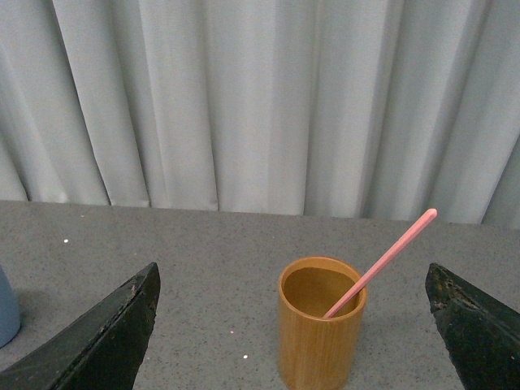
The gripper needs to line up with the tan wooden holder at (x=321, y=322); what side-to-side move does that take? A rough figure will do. 4cm right
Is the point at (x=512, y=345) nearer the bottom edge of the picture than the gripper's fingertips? yes
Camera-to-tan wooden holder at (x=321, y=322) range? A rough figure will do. 28cm
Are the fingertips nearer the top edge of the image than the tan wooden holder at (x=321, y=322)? yes
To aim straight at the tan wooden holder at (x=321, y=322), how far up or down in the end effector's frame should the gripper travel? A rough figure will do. 16cm down
